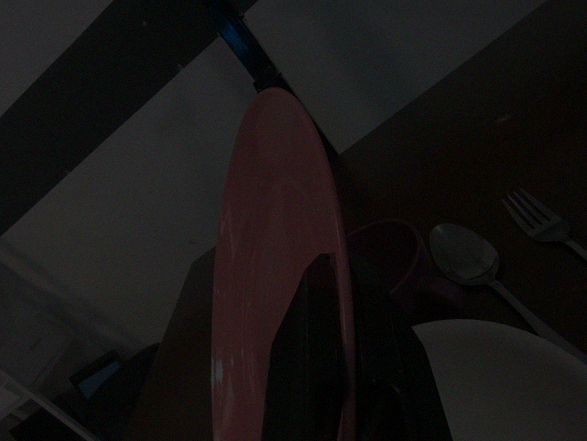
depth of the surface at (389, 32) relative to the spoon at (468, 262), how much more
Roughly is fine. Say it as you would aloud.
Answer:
Fifty-seven centimetres.
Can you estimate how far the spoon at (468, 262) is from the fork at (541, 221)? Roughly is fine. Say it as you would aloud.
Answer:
Six centimetres.
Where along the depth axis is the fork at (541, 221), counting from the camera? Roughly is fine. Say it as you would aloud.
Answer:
Twenty-six centimetres.
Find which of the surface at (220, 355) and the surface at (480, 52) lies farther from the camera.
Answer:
The surface at (480, 52).
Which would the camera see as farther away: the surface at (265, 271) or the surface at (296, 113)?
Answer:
The surface at (265, 271).
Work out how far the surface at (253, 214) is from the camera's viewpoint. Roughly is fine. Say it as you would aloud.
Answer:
Twenty-one centimetres.
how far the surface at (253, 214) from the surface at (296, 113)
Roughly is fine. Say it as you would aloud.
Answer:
Ten centimetres.
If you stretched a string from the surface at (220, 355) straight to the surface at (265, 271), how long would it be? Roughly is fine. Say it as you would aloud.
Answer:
Six centimetres.
